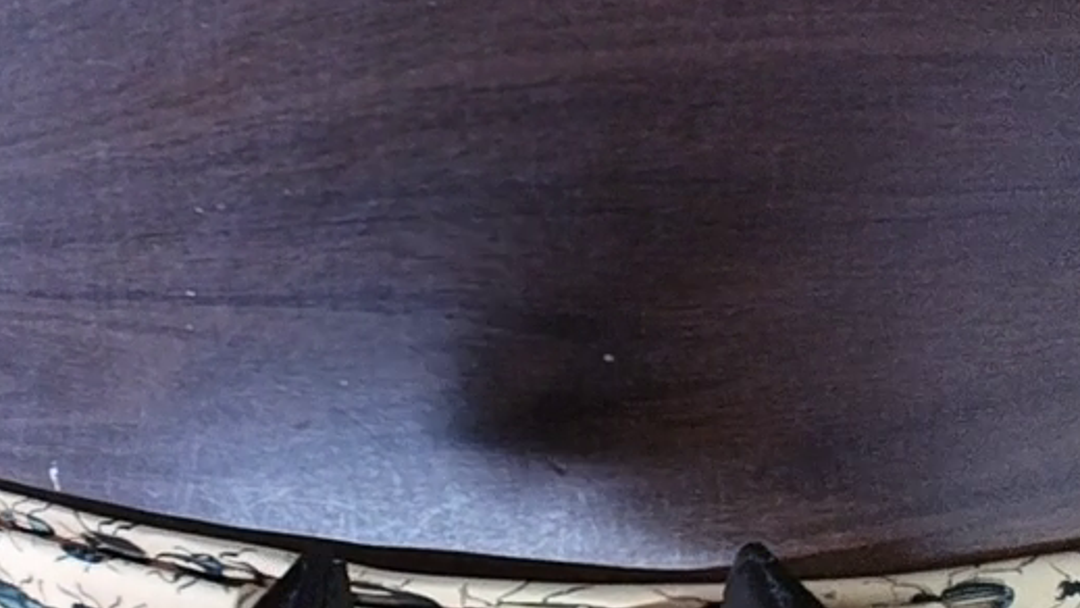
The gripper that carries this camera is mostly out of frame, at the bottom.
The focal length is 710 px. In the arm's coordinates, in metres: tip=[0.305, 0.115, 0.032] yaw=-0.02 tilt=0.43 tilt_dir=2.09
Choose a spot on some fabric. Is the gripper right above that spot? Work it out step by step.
Fabric: pixel (125, 602)
Going straight down, the gripper lands at: (564, 514)
Error right in the picture ≈ -0.102 m
Error up in the picture ≈ -0.039 m
Picture right, in the arm's axes = (cos(yaw), sin(yaw)) = (cos(-0.02), sin(-0.02)) = (1.000, -0.020)
Picture up, in the arm's axes = (-sin(yaw), cos(yaw)) = (0.020, 1.000)
Move = error right * picture right + error up * picture up = -0.102 * (1.000, -0.020) + (-0.039) * (0.020, 1.000) = (-0.103, -0.037) m
Goal = tip + move = (0.305, 0.115) + (-0.103, -0.037) = (0.202, 0.078) m
Length of the move = sqrt((-0.103)^2 + (-0.037)^2) = 0.109 m
Lined up (within 0.02 m)? 0.109 >= 0.02, so no
